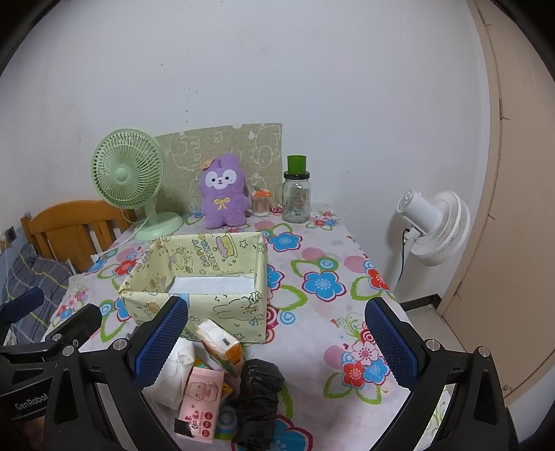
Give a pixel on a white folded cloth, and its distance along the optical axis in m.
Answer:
[175, 371], 0.186 m

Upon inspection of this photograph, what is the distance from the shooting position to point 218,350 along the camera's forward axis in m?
0.195

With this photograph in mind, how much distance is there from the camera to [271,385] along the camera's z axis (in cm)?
19.3

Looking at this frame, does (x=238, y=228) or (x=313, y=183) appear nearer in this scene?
(x=238, y=228)

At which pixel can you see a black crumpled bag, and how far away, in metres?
(258,395), 0.182 metres

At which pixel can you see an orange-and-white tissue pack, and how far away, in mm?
(220, 343), 199 mm

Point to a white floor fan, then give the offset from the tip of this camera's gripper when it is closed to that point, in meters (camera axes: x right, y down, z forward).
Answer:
(433,225), offset (0.533, -0.077, 0.449)

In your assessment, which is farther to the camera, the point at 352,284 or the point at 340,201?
the point at 340,201

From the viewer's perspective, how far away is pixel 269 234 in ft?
1.810

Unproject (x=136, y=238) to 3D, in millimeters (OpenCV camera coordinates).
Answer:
(-425, 1, 552)

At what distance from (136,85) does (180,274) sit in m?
0.656

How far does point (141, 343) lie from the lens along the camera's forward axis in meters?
0.064

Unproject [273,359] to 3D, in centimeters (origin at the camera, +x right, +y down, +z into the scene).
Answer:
(-0.3, 16.1, 25.1)

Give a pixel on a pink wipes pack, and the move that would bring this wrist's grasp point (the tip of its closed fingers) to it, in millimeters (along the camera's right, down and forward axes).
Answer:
(201, 395), offset (-81, 133, 44)

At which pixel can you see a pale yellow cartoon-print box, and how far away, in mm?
(222,305), 226 mm

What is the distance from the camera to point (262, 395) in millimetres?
182

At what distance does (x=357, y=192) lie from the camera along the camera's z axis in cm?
72.2

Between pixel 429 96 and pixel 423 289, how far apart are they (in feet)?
3.472

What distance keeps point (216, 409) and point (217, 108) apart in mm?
706

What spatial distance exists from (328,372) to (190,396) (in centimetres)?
17.0

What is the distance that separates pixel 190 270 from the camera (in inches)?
14.78

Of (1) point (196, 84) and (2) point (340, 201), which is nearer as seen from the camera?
(1) point (196, 84)

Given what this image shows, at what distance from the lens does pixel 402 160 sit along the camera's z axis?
26.40 inches
